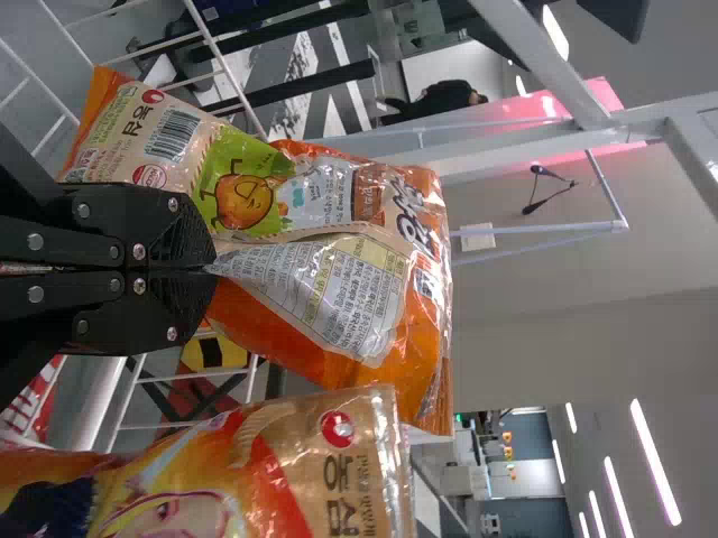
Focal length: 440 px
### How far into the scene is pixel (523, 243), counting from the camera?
1.48 metres

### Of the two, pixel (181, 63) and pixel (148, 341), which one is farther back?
pixel (181, 63)

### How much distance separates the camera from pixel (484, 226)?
1.61 metres

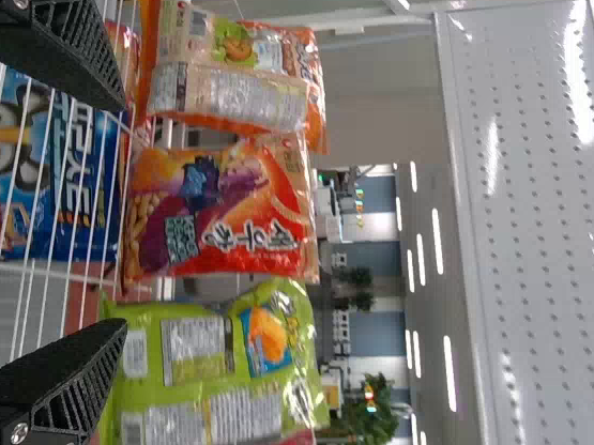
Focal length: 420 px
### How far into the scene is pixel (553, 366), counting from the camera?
0.40 metres

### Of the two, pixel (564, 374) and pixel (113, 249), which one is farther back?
pixel (113, 249)

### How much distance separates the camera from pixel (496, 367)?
0.41 metres

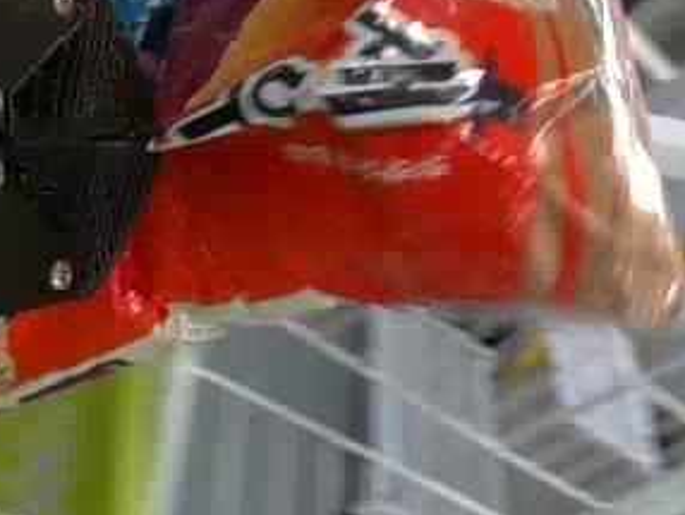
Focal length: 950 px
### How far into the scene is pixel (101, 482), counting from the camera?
0.31 metres

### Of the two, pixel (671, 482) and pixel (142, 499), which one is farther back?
pixel (671, 482)

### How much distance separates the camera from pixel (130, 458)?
0.31 metres

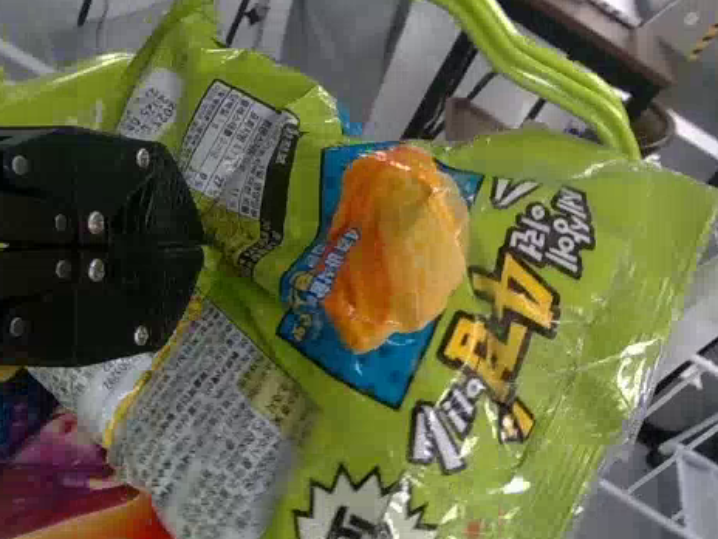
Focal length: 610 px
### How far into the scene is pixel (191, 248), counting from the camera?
0.15 metres

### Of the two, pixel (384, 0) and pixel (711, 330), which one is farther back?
pixel (384, 0)

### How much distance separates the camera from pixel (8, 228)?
0.11 metres

